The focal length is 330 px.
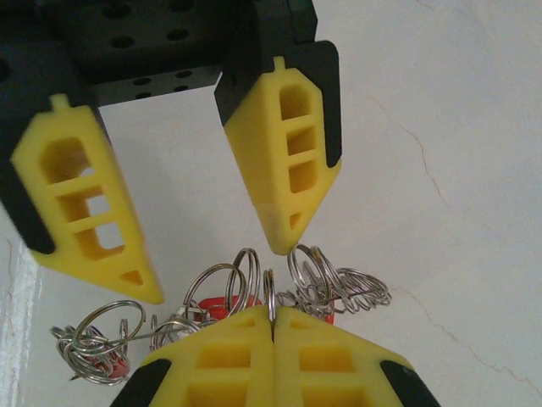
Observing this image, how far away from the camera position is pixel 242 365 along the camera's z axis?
72 millimetres

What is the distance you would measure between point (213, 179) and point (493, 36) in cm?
42.5

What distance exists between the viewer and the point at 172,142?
0.272 meters

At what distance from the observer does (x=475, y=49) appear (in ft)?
1.354

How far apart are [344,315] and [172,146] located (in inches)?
7.54

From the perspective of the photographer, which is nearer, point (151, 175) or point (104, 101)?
point (104, 101)

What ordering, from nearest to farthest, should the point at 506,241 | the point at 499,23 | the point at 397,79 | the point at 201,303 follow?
the point at 201,303
the point at 506,241
the point at 397,79
the point at 499,23

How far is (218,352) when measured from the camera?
0.072 metres

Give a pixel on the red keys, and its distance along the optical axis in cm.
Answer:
(218, 308), 22.7 cm

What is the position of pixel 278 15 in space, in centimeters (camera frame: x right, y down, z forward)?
(0.2, -5.1, 9.0)

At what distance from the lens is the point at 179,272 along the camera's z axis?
0.239 meters

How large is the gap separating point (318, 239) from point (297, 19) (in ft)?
0.661

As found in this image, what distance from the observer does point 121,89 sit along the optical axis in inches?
4.76

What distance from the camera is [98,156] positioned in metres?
0.083

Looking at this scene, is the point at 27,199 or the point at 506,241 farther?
the point at 506,241

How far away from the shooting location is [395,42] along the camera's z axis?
1.247 ft

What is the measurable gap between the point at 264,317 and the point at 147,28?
0.083 metres

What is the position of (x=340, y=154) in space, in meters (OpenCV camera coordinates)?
(0.024, -0.016, 0.112)
